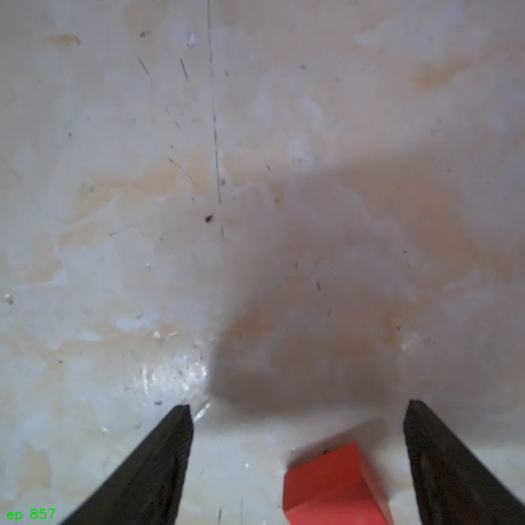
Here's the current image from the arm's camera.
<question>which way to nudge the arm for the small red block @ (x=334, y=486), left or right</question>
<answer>right</answer>
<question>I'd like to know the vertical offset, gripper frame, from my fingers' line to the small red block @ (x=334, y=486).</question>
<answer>down by 2.2 cm</answer>
